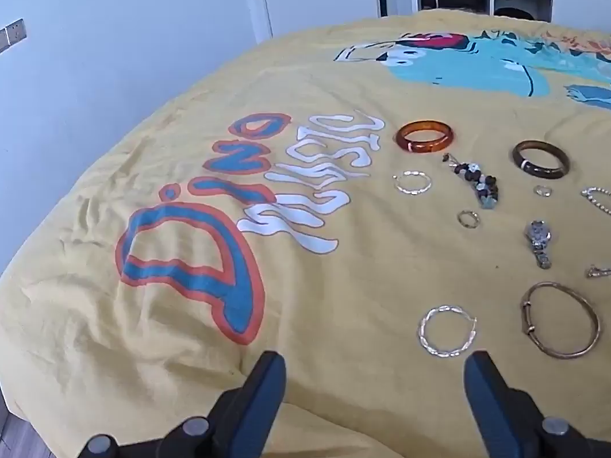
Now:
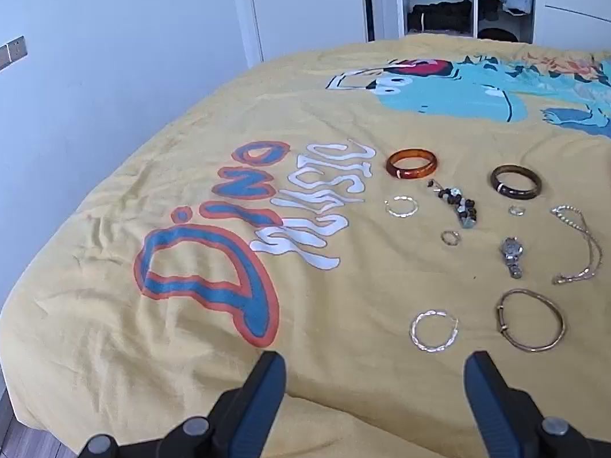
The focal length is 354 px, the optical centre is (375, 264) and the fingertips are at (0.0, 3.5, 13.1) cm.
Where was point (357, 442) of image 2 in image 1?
[356, 454]
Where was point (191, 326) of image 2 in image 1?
[167, 317]
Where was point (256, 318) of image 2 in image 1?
[238, 310]
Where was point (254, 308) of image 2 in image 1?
[237, 298]
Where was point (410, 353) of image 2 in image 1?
[417, 358]
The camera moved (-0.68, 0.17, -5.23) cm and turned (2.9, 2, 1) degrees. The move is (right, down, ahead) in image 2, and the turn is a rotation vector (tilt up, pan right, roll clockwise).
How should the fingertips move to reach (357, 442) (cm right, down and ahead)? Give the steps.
In image 1: (356, 454)
Lens distortion: too large to triangulate
Depth ≈ 20.8 cm
Right of the camera ≈ -1.2 cm
Down from the camera ≈ 11.5 cm
Offset = (right, down, depth) - fingertips = (-1.2, 11.5, 20.8) - (0.0, 3.5, 13.1) = (-1.2, 8.0, 7.7) cm
Between the fingers? no
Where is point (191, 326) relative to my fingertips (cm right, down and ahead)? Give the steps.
In image 1: (167, 317)
Lens distortion: too large to triangulate
Depth ≈ 29.0 cm
Right of the camera ≈ -16.9 cm
Down from the camera ≈ 5.7 cm
Offset = (right, down, depth) - fingertips = (-16.9, 5.7, 29.0) - (0.0, 3.5, 13.1) = (-16.9, 2.2, 15.9) cm
Between the fingers? no
